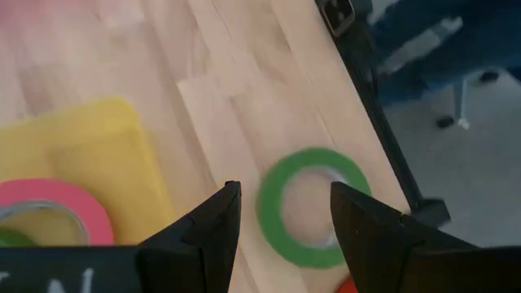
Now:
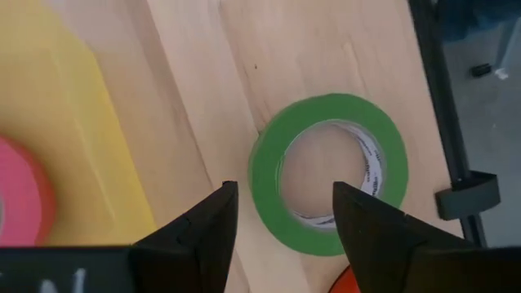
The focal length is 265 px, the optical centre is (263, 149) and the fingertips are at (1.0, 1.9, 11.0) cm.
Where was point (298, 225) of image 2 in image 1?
[299, 246]
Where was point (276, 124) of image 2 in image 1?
[273, 172]
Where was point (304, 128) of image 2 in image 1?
[294, 173]
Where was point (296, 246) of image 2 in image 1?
[296, 262]
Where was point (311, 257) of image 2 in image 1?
[310, 271]
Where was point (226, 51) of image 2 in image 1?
[236, 124]
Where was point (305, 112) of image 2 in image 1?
[293, 161]
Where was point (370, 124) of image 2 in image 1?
[340, 167]
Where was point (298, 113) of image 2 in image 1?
[288, 163]
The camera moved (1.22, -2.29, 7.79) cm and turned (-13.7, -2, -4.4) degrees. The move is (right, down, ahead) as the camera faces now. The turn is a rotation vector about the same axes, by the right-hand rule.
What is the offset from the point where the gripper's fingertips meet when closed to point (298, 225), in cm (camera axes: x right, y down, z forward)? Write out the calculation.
Match in image 1: (299, 246)
Lens distortion: small
Corrected for the turn = (299, 246) rotated by (13.7, 2, 4.4) degrees = (301, 182)
Disparity in y = 182 − 225 = -43 px
Pixels from centre = 182 − 149 = 33 px
Depth = (focal length × move down − pixels from centre × move ahead) ÷ disparity = (265 × (-2.29) − 33 × 7.79) ÷ (-43) = (-606.85 − 257.07) ÷ (-43) = -863.92 ÷ (-43) = 20.1 cm
Right of the camera = (x − centre x) × depth ÷ focal length = (298 − 263) × 20.1 ÷ 265 = 2.7 cm
Down from the camera = (y − centre y) × depth ÷ focal length = (225 − 149) × 20.1 ÷ 265 = 5.8 cm
Offset = (right, down, depth) − fingertips = (2.7, 5.8, 20.1) − (1.0, 1.9, 11.0) = (1.7, 3.9, 9.1) cm
Between the fingers? no
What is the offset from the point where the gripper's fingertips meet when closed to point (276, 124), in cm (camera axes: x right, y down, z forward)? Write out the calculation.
Match in image 1: (273, 172)
Lens distortion: small
Corrected for the turn = (273, 172) rotated by (13.7, 2, 4.4) degrees = (283, 109)
Disparity in y = 109 − 124 = -15 px
Pixels from centre = 109 − 149 = -40 px
Depth = (focal length × move down − pixels from centre × move ahead) ÷ disparity = (265 × (-2.29) − (-40) × 7.79) ÷ (-15) = (-606.85 − (-311.6)) ÷ (-15) = -295.25 ÷ (-15) = 19.7 cm
Right of the camera = (x − centre x) × depth ÷ focal length = (276 − 263) × 19.7 ÷ 265 = 1.0 cm
Down from the camera = (y − centre y) × depth ÷ focal length = (124 − 149) × 19.7 ÷ 265 = -1.9 cm
Offset = (right, down, depth) − fingertips = (1.0, -1.9, 19.7) − (1.0, 1.9, 11.0) = (0.0, -3.8, 8.7) cm
Between the fingers? no
